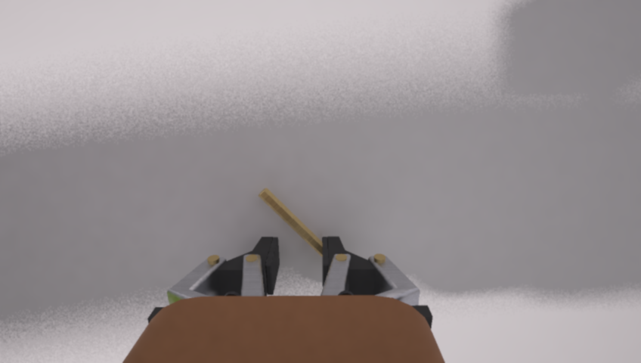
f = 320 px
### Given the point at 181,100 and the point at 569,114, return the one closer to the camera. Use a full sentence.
Between the point at 181,100 and the point at 569,114, the one closer to the camera is the point at 181,100.

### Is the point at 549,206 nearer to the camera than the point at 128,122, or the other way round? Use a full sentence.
Looking at the point at 128,122 and the point at 549,206, what sits nearer the lens is the point at 128,122.

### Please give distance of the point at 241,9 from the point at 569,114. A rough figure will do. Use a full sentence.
The 3D distance between the point at 241,9 and the point at 569,114 comes to 16 cm.

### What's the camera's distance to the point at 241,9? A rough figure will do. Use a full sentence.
The distance between the lens and the point at 241,9 is 13 cm.

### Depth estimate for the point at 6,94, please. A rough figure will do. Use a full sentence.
The point at 6,94 sits 12 cm from the camera.

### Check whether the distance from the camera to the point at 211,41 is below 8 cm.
nope

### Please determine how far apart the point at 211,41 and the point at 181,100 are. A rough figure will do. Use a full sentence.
The direct distance between the point at 211,41 and the point at 181,100 works out to 3 cm.

